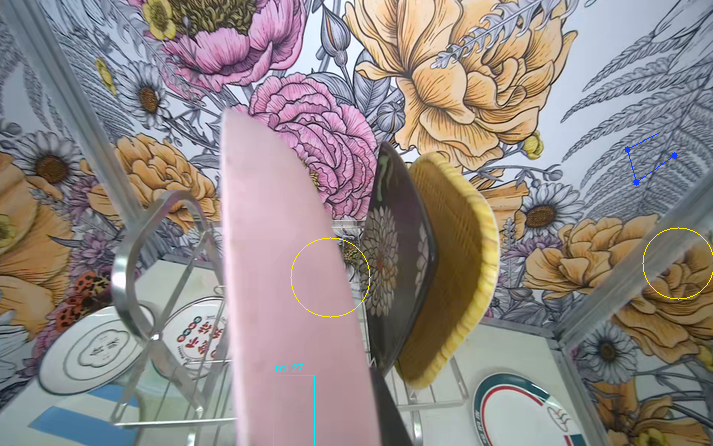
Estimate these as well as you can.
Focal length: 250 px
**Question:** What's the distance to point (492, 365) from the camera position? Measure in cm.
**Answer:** 58.8 centimetres

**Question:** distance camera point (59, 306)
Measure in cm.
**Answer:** 53.3 centimetres

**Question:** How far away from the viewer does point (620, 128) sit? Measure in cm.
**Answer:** 42.3 centimetres

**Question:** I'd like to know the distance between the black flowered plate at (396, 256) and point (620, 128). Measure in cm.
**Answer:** 45.0 centimetres

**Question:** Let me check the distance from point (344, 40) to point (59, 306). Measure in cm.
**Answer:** 78.8 centimetres

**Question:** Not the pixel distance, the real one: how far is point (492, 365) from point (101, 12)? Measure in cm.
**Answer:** 101.7 centimetres

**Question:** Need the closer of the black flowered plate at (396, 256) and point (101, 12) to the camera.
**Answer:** the black flowered plate at (396, 256)

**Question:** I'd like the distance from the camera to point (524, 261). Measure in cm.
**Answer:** 59.1 centimetres

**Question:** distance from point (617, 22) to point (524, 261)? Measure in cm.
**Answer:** 40.5 centimetres

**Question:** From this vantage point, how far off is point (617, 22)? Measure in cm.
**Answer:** 36.2 centimetres

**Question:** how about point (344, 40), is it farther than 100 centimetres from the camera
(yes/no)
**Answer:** no

